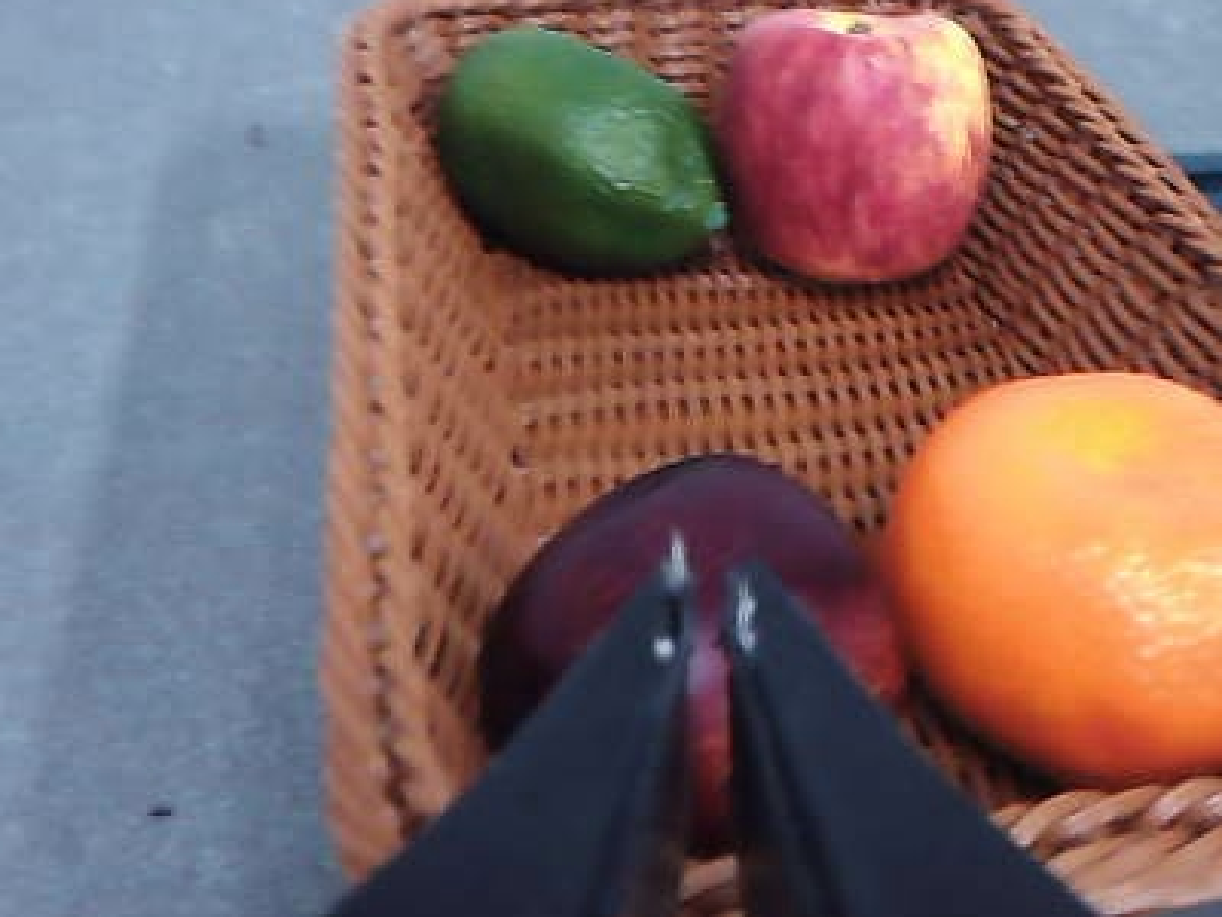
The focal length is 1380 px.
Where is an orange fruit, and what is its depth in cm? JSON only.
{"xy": [1107, 554], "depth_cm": 21.9}
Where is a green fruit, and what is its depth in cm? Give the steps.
Pixel: (572, 154)
Edge pixels: (445, 95), (721, 225)
Apparent span = √((721 − 445)² + (225 − 95)²) = 305 px
Actual span ≈ 8.0 cm
Depth = focal length × actual span / apparent span = 1380 × 8.0 / 305 = 36.2 cm
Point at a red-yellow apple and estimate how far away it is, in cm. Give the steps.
Pixel: (850, 111)
Edge pixels: (718, 142), (987, 151)
Apparent span = √((987 − 718)² + (151 − 142)²) = 269 px
Actual span ≈ 6.8 cm
Depth = focal length × actual span / apparent span = 1380 × 6.8 / 269 = 34.9 cm
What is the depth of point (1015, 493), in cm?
23.1
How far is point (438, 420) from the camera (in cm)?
27.2
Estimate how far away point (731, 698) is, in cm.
10.6
